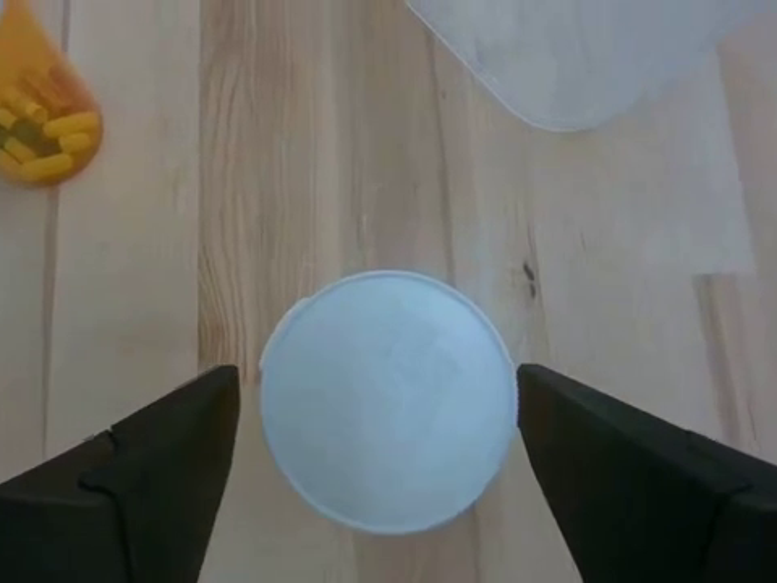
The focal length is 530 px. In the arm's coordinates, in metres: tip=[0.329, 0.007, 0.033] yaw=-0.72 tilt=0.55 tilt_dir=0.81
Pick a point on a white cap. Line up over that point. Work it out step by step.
White cap: at (389, 389)
Going straight down, the gripper lands at: (380, 383)
Offset right in the picture ≈ -0.001 m
Offset up in the picture ≈ -0.002 m
Picture right, in the arm's axes = (cos(yaw), sin(yaw)) = (cos(-0.72), sin(-0.72)) = (0.752, -0.659)
Picture up, in the arm's axes = (-sin(yaw), cos(yaw)) = (0.659, 0.752)
Move = offset right × picture right + offset up × picture up = -0.001 × (0.752, -0.659) + (-0.002) × (0.659, 0.752) = (-0.002, -0.001) m
New position = tip + move = (0.329, 0.007) + (-0.002, -0.001) = (0.327, 0.006) m
Distance to move = √((-0.002)² + (-0.001)²) = 0.002 m
Lined up already (within 0.02 m)? 0.002 < 0.02, so yes
